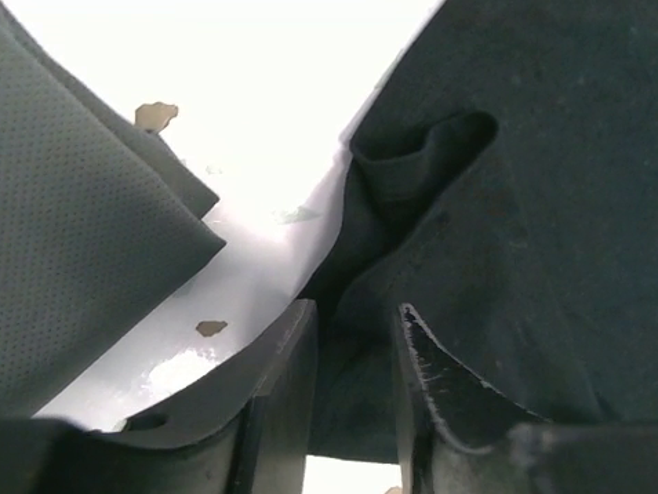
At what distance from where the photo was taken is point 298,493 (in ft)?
0.39

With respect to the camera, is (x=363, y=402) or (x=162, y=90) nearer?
(x=162, y=90)

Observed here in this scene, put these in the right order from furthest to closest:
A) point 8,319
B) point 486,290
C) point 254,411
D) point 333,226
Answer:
point 486,290 → point 333,226 → point 8,319 → point 254,411

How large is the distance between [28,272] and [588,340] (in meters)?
0.21

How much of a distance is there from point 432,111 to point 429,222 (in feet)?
0.12

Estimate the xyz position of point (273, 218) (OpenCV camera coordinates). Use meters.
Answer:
(-0.016, -0.009, 0.166)

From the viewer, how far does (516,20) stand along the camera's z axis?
182 millimetres

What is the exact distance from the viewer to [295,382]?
112 millimetres

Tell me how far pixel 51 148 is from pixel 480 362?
0.533ft

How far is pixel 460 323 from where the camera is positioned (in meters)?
0.20

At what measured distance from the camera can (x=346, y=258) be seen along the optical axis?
17.5cm

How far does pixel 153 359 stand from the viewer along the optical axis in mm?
162

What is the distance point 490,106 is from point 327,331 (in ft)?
0.32

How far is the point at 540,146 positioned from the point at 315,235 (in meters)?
0.09

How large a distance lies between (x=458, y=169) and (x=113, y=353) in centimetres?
12.2

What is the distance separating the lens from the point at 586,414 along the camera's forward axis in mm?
237

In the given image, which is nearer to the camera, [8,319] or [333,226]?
[8,319]

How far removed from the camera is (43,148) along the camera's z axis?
0.379 feet

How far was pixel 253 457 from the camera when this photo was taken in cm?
7.5

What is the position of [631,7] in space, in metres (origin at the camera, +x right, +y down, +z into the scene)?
(0.122, -0.097, 0.202)

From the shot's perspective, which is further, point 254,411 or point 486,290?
point 486,290

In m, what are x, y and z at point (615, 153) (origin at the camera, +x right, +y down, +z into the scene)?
(0.121, -0.039, 0.214)

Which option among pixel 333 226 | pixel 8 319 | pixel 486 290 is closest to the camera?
pixel 8 319
